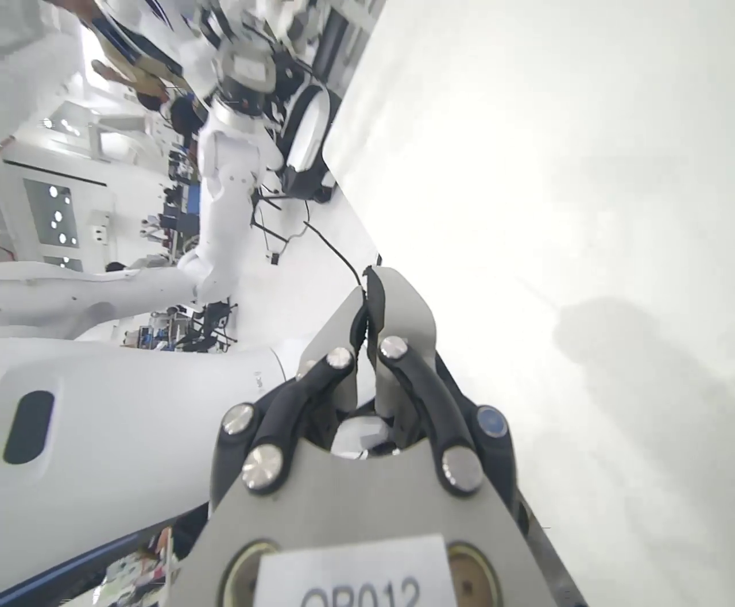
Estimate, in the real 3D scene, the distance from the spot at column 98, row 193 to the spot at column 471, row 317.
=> 509.1 centimeters
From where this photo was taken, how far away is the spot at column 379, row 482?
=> 5.6 centimeters
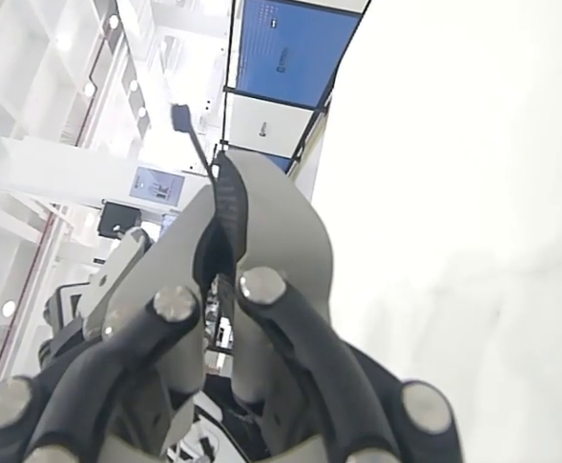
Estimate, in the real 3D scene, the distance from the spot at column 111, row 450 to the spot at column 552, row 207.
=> 17.5 centimeters
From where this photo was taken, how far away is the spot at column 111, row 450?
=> 6.6 centimeters
